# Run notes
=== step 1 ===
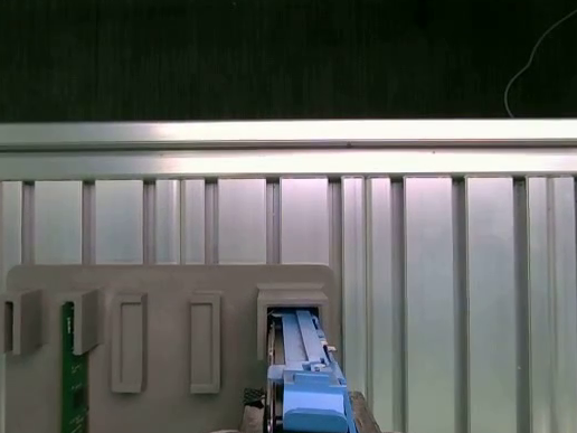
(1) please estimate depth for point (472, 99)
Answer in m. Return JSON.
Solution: {"estimate_m": 1.117}
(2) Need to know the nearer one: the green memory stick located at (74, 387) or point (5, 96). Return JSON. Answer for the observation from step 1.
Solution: {"estimate": "green memory stick located at (74, 387)"}
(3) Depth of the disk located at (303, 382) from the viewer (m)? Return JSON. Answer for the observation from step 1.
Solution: {"estimate_m": 0.132}
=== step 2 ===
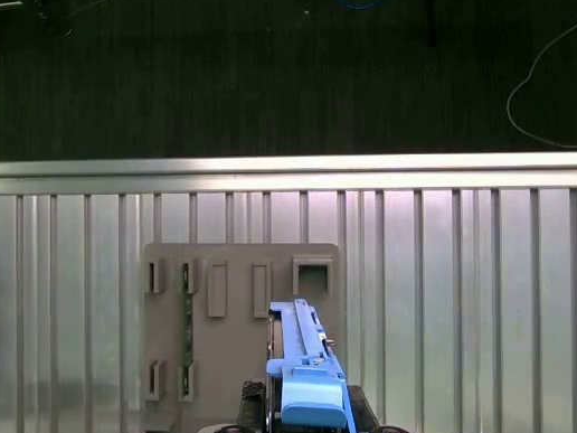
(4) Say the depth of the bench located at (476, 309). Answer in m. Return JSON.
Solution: {"estimate_m": 0.465}
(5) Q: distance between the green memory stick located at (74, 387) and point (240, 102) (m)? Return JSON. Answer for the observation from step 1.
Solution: {"estimate_m": 0.929}
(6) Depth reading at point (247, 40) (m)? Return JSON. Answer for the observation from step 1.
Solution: {"estimate_m": 1.102}
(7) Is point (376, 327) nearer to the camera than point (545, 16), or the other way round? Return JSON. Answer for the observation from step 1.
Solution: {"estimate": "point (376, 327)"}
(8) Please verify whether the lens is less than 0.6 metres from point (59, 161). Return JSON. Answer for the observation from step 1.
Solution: {"estimate": true}
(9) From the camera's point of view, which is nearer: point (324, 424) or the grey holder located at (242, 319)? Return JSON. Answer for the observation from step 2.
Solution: {"estimate": "point (324, 424)"}
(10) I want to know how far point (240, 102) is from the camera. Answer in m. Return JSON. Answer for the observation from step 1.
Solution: {"estimate_m": 1.101}
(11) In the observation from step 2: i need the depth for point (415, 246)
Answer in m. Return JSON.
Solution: {"estimate_m": 0.468}
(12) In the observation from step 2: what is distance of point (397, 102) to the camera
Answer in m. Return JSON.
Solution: {"estimate_m": 1.281}
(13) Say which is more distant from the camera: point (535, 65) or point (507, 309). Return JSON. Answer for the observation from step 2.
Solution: {"estimate": "point (535, 65)"}
